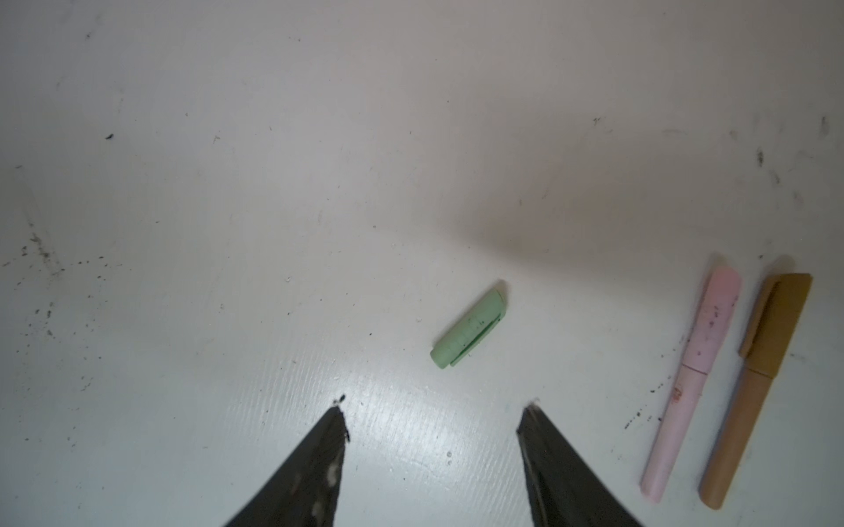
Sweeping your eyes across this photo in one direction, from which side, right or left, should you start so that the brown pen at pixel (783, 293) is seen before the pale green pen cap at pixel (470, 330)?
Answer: right
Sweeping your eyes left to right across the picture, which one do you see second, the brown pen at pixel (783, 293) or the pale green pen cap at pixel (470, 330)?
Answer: the brown pen
